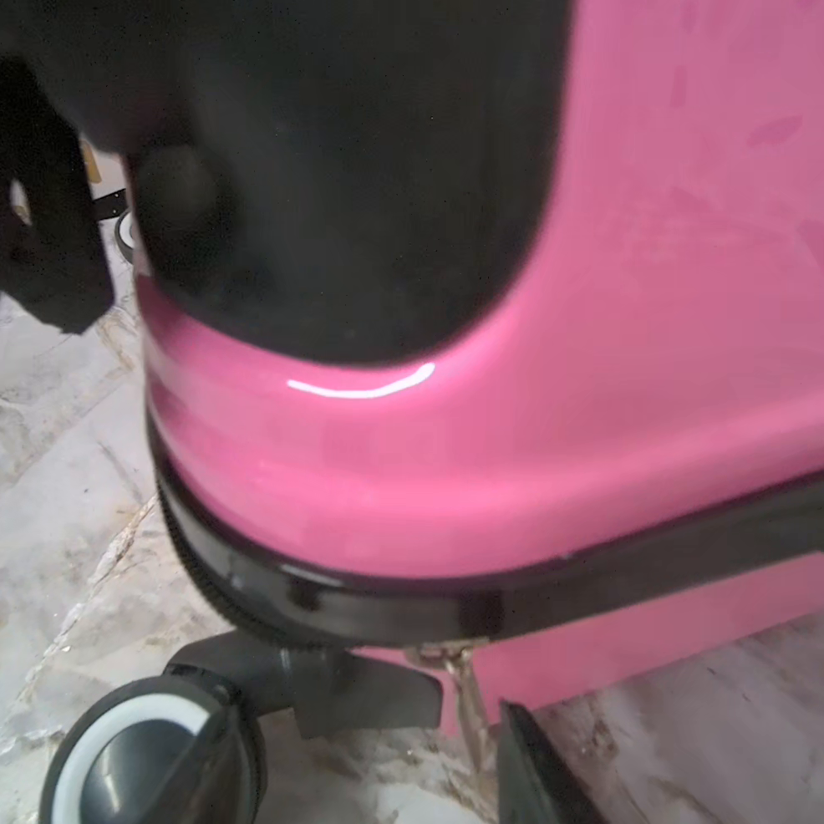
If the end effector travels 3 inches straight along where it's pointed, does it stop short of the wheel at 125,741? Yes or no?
No
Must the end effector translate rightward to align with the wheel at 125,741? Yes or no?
No
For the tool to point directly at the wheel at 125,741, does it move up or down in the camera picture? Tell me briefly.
Nudge it down.
